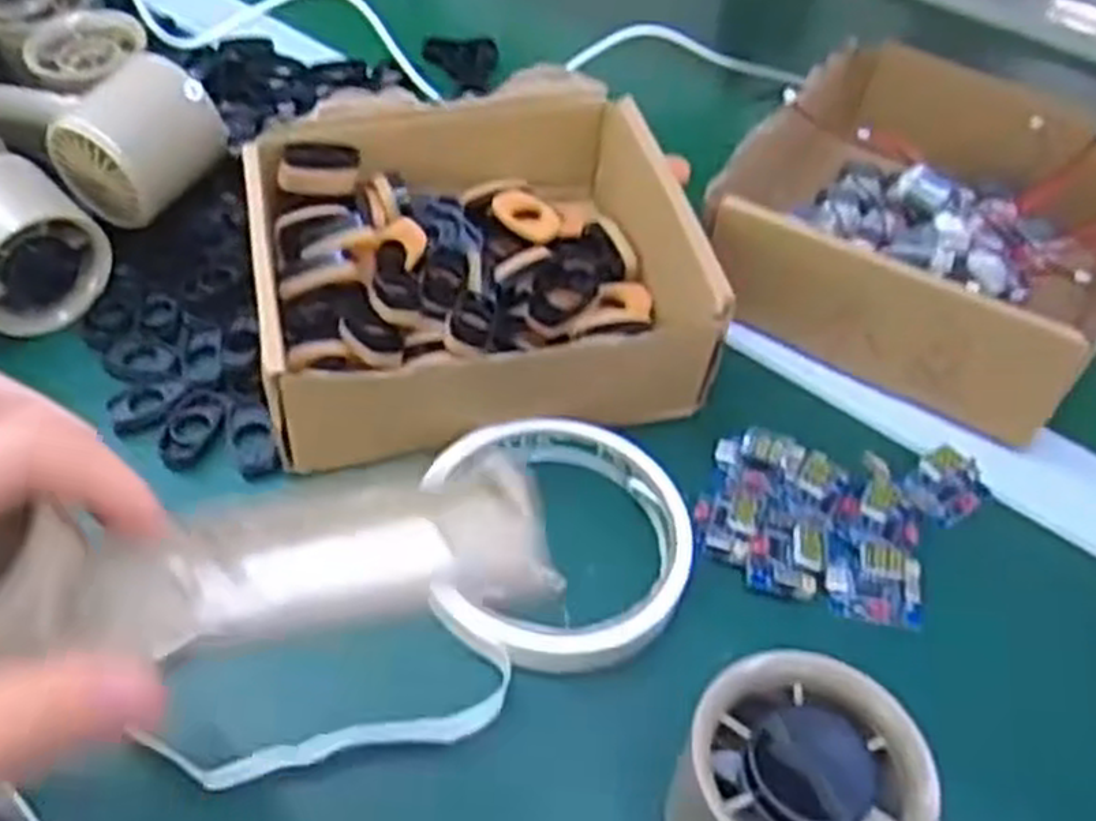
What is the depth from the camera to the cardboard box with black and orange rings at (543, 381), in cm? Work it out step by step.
Edge pixels: (253, 288), (731, 288)
True size across the line of sight ≈ 19.2 cm
Apparent size = 731 - 253 = 478 px
Focal length ≈ 1010 px
Depth = focal length · true size / apparent size = 1010 · 19.2 / 478 = 40.6 cm
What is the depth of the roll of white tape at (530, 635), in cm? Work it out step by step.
Edge pixels: (433, 593), (684, 593)
True size across the line of sight ≈ 8.5 cm
Apparent size = 684 - 433 = 251 px
Depth = focal length · true size / apparent size = 1010 · 8.5 / 251 = 34.2 cm
